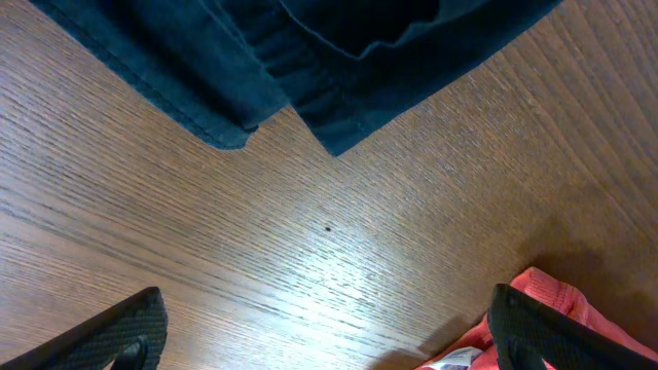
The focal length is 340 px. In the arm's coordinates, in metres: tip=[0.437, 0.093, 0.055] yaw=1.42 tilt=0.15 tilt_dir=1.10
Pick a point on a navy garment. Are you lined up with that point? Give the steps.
Navy garment: pixel (224, 60)
Going straight down, the gripper lands at: (307, 192)
Gap right in the picture ~ -0.024 m
Gap up in the picture ~ 0.061 m
Picture right, in the arm's axes = (cos(yaw), sin(yaw)) = (cos(1.42), sin(1.42)) = (0.150, 0.989)
Picture up, in the arm's axes = (-sin(yaw), cos(yaw)) = (-0.989, 0.150)
Move = gap right * picture right + gap up * picture up = -0.024 * (0.150, 0.989) + 0.061 * (-0.989, 0.150) = (-0.064, -0.015) m
Target = tip + move = (0.437, 0.093) + (-0.064, -0.015) = (0.373, 0.078) m
Length of the move = sqrt((-0.064)**2 + (-0.015)**2) = 0.066 m
Lined up (within 0.02 m)? 0.066 >= 0.02, so no
